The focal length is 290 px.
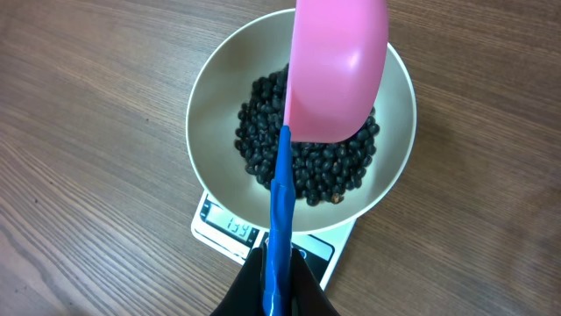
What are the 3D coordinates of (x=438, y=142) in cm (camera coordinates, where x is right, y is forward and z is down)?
(15.5, 27.2, -1.4)

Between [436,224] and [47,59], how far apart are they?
1.807 feet

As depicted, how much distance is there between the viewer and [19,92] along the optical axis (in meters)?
0.421

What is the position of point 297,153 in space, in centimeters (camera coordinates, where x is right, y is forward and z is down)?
(1.7, 24.4, -0.4)

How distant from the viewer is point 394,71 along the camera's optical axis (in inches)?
7.84

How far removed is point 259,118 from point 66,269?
0.330m

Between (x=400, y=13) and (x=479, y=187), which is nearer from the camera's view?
(x=479, y=187)

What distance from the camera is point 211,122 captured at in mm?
246

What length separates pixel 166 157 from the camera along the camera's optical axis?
344mm

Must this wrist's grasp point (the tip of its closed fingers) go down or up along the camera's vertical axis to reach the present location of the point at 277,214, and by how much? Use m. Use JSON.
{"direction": "up", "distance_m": 0.019}

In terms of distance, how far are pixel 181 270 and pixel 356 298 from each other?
0.631 feet

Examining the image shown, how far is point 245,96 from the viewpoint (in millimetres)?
270

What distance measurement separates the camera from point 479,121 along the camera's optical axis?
0.266m

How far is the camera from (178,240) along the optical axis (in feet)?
1.072

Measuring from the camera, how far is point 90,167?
0.371 metres

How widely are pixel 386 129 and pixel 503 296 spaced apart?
18.0 centimetres

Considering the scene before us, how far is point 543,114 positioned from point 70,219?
0.538 m

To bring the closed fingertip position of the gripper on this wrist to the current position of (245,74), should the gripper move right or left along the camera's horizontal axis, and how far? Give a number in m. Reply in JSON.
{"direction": "left", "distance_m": 0.029}

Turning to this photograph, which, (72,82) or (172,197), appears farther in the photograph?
(72,82)

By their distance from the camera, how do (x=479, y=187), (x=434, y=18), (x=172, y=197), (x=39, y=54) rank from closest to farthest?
(x=479, y=187), (x=434, y=18), (x=172, y=197), (x=39, y=54)

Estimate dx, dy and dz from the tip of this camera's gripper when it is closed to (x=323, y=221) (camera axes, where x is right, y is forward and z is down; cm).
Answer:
(3.4, 11.0, 1.1)

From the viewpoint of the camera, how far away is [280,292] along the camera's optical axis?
67 millimetres

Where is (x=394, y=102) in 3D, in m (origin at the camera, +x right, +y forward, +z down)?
(0.088, 0.215, -0.042)

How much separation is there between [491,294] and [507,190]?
93 mm

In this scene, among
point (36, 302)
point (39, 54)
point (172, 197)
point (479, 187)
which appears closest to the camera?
point (479, 187)

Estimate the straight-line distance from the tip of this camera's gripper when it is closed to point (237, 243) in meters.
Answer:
0.206

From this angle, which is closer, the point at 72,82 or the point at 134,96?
the point at 134,96
